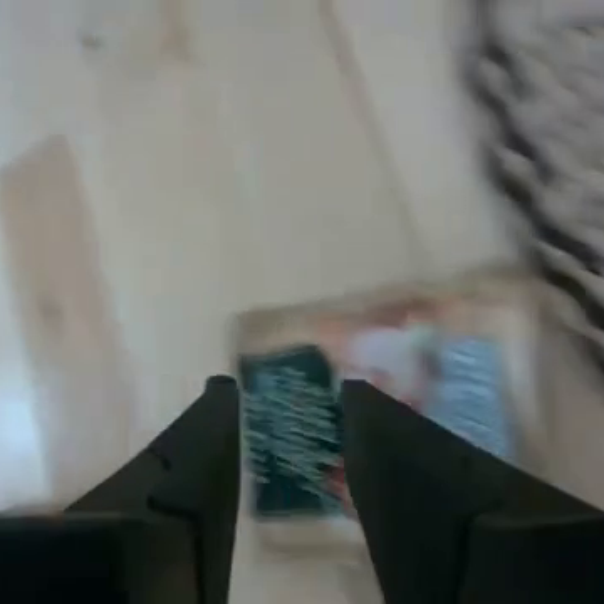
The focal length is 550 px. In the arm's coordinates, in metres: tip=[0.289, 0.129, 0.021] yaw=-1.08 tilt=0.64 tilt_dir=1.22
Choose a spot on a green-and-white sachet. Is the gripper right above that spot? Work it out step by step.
Green-and-white sachet: pixel (289, 426)
Spot straight below the gripper: (338, 390)
Offset right in the picture ≈ -0.013 m
Offset up in the picture ≈ -0.010 m
Picture right, in the arm's axes = (cos(yaw), sin(yaw)) = (cos(-1.08), sin(-1.08)) = (0.471, -0.882)
Picture up, in the arm's axes = (-sin(yaw), cos(yaw)) = (0.882, 0.471)
Move = offset right · picture right + offset up · picture up = -0.013 · (0.471, -0.882) + (-0.010) · (0.882, 0.471) = (-0.015, 0.007) m
Goal = tip + move = (0.289, 0.129) + (-0.015, 0.007) = (0.274, 0.136) m
Length of the move = √((-0.015)² + 0.007²) = 0.017 m
Lined up (within 0.02 m)? 0.017 < 0.02, so yes
